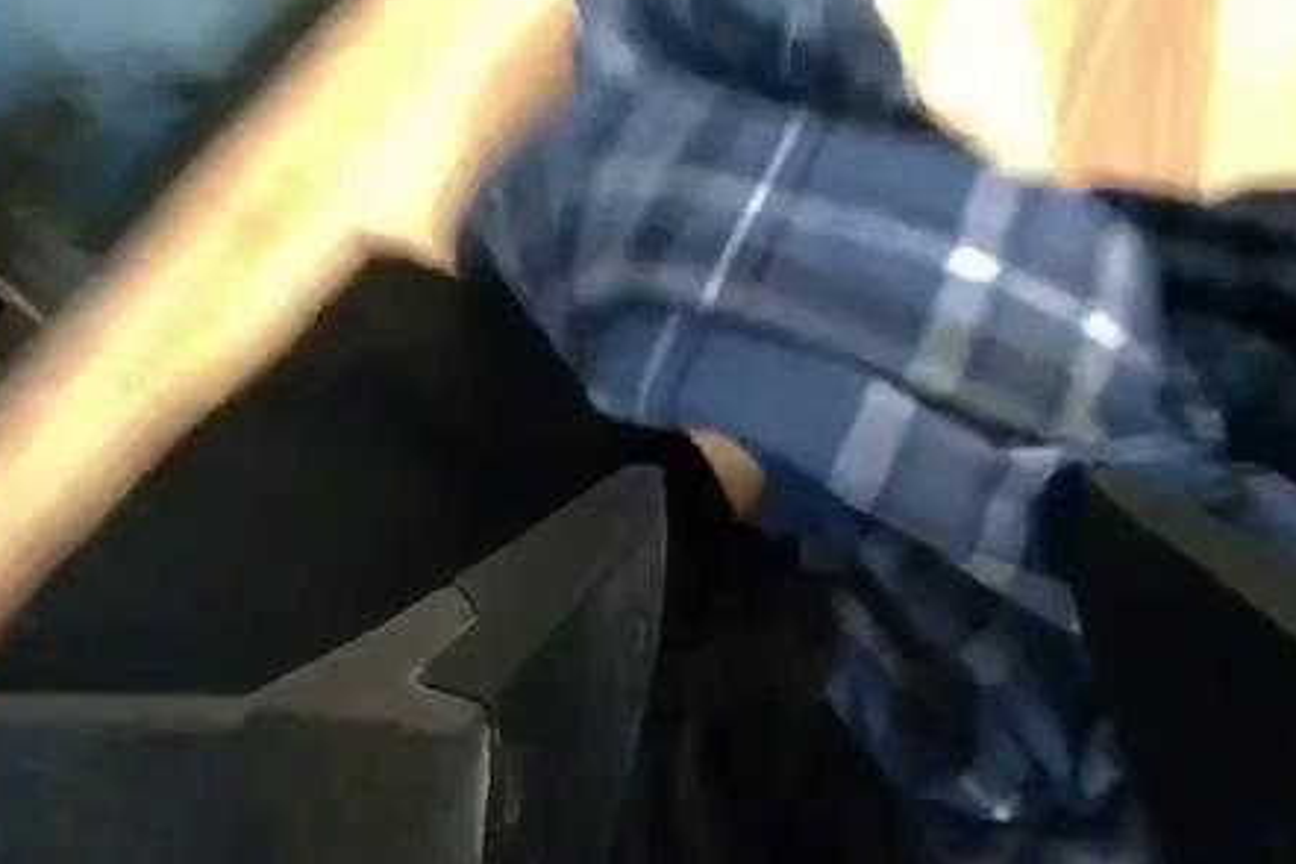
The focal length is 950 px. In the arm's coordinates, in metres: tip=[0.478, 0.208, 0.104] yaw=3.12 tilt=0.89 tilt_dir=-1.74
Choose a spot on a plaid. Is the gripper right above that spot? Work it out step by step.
Plaid: at (909, 342)
Where the gripper would land: (861, 505)
Gap right in the image: about 0.003 m
Gap up in the image: about 0.014 m
Image right, in the arm's axes = (cos(yaw), sin(yaw)) = (cos(3.12), sin(3.12)) = (-1.000, 0.022)
Image up, in the arm's axes = (-sin(yaw), cos(yaw)) = (-0.022, -1.000)
Move = gap right * image right + gap up * image up = 0.003 * (-1.000, 0.022) + 0.014 * (-0.022, -1.000) = (-0.003, -0.014) m
Target = tip + move = (0.478, 0.208) + (-0.003, -0.014) = (0.475, 0.194) m
Length of the move = sqrt((-0.003)^2 + (-0.014)^2) = 0.014 m
Lined up (within 0.02 m)? 0.014 < 0.02, so yes
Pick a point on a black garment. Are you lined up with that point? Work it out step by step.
Black garment: at (324, 489)
Where the gripper would land: (861, 505)
Gap right in the image: about -0.084 m
Gap up in the image: about 0.029 m
Image right, in the arm's axes = (cos(yaw), sin(yaw)) = (cos(3.12), sin(3.12)) = (-1.000, 0.022)
Image up, in the arm's axes = (-sin(yaw), cos(yaw)) = (-0.022, -1.000)
Move = gap right * image right + gap up * image up = -0.084 * (-1.000, 0.022) + 0.029 * (-0.022, -1.000) = (0.083, -0.031) m
Target = tip + move = (0.478, 0.208) + (0.083, -0.031) = (0.561, 0.177) m
Length of the move = sqrt(0.083^2 + (-0.031)^2) = 0.089 m
Lined up (within 0.02 m)? 0.089 >= 0.02, so no
